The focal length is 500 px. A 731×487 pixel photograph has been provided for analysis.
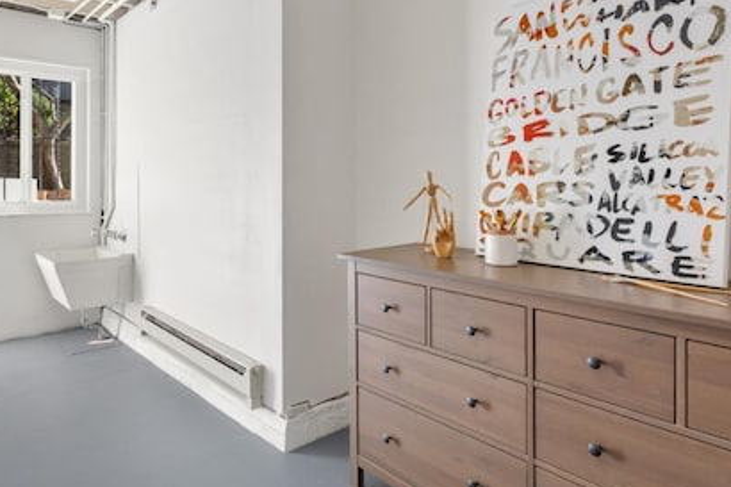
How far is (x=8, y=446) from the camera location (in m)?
2.51

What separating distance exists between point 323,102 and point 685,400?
1.98 m

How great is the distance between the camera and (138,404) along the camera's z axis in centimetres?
306

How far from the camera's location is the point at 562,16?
195cm

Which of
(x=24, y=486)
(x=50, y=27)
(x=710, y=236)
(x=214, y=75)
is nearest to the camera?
(x=710, y=236)

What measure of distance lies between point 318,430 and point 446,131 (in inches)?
67.1

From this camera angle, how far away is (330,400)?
2883mm

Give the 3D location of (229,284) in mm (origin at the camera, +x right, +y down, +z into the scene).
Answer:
(-837, 243, 3004)

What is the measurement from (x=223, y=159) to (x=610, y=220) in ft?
6.81

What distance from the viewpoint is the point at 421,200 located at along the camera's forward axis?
2.58m

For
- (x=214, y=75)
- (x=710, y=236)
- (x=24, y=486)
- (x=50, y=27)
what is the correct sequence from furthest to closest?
(x=50, y=27) > (x=214, y=75) > (x=24, y=486) > (x=710, y=236)

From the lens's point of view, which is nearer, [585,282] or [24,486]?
[585,282]

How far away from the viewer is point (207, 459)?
2525mm

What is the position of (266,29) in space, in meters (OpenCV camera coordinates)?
(-0.53, -1.14, 2.54)

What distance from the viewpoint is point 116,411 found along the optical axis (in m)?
2.95

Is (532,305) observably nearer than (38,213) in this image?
Yes

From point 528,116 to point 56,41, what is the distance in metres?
4.18

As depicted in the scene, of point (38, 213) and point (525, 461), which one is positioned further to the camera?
point (38, 213)

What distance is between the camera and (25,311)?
13.6 feet

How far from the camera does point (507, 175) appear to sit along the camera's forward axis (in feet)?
7.03

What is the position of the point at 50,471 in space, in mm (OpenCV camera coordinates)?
(-1494, 1074, 2326)

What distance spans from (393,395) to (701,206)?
1.24 meters

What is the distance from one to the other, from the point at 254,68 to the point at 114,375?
7.79ft
